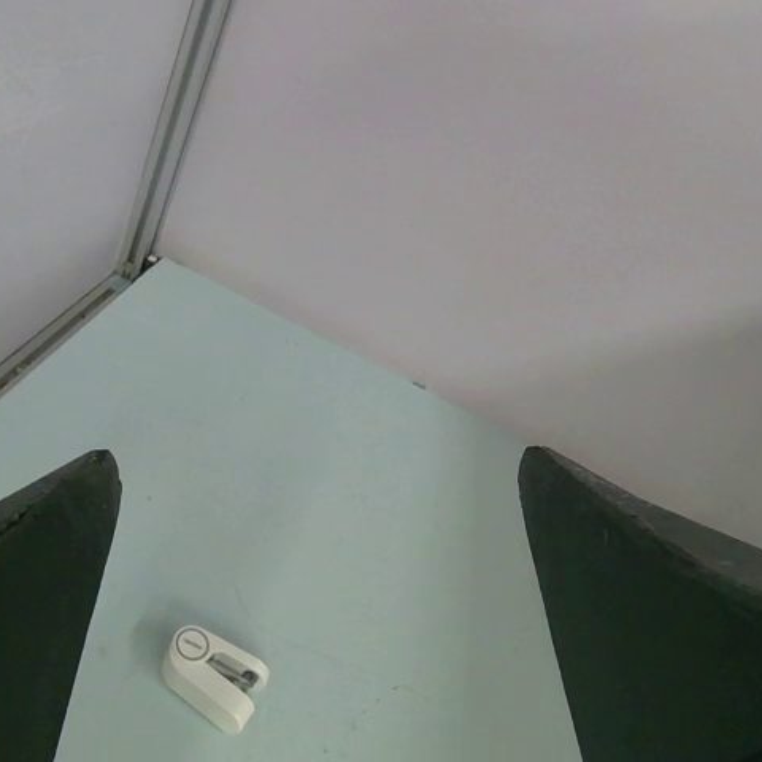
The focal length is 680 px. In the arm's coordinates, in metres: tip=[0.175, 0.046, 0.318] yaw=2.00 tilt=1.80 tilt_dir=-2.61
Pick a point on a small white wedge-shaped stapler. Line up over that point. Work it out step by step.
Small white wedge-shaped stapler: at (213, 673)
Spot straight below the gripper: below the picture
Gap right in the picture ~ 0.049 m
Gap up in the picture ~ 0.117 m
Picture right, in the arm's axes = (cos(yaw), sin(yaw)) = (cos(2.00), sin(2.00)) = (-0.416, 0.909)
Picture up, in the arm's axes = (-sin(yaw), cos(yaw)) = (-0.909, -0.416)
Move = gap right * picture right + gap up * picture up = 0.049 * (-0.416, 0.909) + 0.117 * (-0.909, -0.416) = (-0.127, -0.004) m
New position = tip + move = (0.175, 0.046) + (-0.127, -0.004) = (0.048, 0.042) m
Distance to move = sqrt((-0.127)**2 + (-0.004)**2) = 0.127 m
Lined up already (within 0.02 m)? 0.127 >= 0.02, so no
